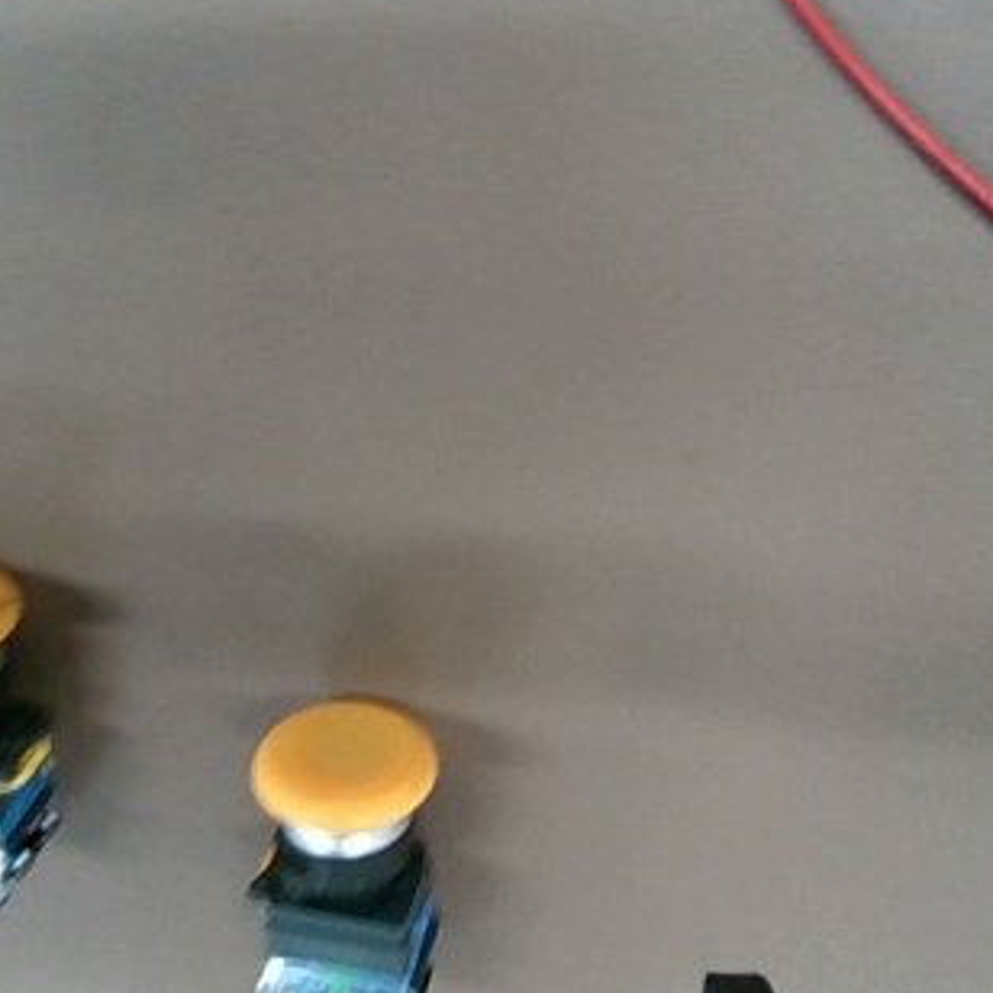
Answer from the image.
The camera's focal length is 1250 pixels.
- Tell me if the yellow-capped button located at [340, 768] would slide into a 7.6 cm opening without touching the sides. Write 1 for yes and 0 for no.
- 1
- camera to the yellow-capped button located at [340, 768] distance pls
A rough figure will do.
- Around 26 cm.
